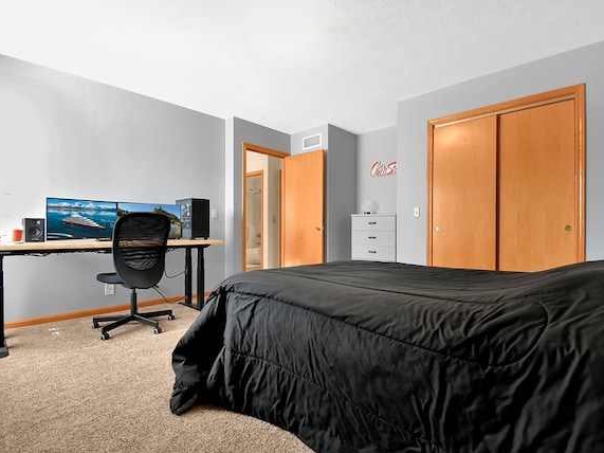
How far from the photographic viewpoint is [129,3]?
214cm

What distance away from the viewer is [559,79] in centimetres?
266

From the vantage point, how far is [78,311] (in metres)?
3.16

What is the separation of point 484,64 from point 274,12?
1965mm

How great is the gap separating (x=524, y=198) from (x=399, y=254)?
1335 mm

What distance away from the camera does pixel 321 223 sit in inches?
179

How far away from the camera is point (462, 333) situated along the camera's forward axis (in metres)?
0.77

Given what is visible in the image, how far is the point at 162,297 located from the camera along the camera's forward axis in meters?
3.73

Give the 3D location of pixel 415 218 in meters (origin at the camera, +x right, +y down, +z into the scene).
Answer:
(1.27, -0.09, 3.49)

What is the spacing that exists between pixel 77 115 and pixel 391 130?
3.84m

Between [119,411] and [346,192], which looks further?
[346,192]

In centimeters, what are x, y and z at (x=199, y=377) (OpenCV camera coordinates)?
(-48, 70, 149)

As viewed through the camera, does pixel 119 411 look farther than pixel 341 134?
No

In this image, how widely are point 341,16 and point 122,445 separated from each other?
8.94 feet

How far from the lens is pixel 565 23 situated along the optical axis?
7.41 feet

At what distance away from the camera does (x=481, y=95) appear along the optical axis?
307cm

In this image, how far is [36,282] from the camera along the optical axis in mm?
2931

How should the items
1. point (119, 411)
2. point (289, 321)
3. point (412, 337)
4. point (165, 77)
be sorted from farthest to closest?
point (165, 77) → point (119, 411) → point (289, 321) → point (412, 337)

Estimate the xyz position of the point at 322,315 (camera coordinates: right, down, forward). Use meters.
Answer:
(0.07, 0.32, 1.12)

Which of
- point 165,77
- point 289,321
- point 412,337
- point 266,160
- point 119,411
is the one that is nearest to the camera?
point 412,337

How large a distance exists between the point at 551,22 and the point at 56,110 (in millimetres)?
4233

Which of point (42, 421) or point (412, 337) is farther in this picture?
point (42, 421)

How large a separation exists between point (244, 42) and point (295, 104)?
4.39 feet
